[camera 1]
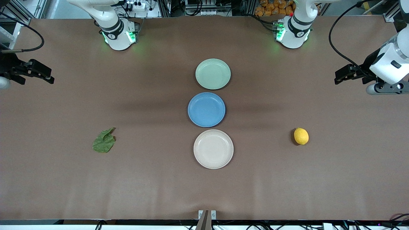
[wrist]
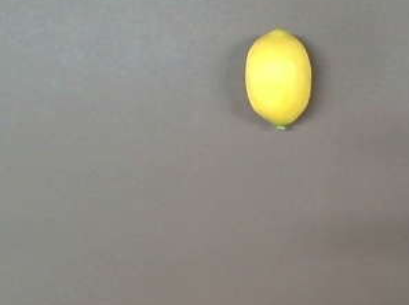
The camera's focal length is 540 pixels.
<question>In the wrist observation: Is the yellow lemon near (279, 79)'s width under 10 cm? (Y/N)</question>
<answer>Y.</answer>
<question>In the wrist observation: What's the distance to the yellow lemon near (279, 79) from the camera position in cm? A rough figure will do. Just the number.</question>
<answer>48</answer>
